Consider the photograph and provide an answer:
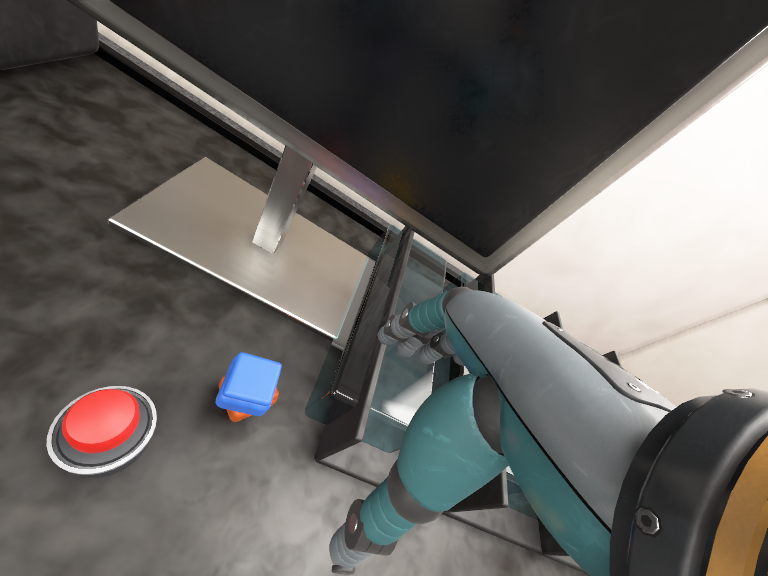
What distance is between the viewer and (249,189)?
1.917 feet

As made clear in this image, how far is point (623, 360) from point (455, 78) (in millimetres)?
2973

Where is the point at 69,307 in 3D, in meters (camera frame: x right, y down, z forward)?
(-0.360, 0.022, 0.358)

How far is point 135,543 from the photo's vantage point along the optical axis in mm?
287

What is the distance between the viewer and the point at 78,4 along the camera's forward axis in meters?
0.330

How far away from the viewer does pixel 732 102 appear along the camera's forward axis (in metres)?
1.353

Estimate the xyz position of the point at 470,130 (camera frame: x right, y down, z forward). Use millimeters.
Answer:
(89, -161, 320)

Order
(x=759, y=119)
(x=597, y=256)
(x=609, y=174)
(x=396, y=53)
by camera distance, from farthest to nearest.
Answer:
(x=597, y=256), (x=759, y=119), (x=609, y=174), (x=396, y=53)

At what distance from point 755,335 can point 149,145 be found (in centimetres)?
303.1

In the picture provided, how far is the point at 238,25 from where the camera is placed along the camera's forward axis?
30.0cm

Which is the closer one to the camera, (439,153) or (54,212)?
(439,153)

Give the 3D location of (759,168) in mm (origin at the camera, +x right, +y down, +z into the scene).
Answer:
(1796, -571, 1493)

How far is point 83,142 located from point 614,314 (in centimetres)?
281.5

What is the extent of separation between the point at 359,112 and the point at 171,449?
41.3 cm

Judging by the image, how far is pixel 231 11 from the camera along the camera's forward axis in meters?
0.293

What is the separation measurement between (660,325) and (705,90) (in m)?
2.651

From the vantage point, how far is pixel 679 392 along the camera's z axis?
2.072 meters

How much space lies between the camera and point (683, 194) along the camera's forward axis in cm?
163.8

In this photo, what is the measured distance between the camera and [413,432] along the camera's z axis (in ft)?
0.335

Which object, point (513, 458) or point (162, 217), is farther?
point (162, 217)

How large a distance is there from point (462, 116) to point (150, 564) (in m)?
0.516

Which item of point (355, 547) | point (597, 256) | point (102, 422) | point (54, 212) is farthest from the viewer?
point (597, 256)
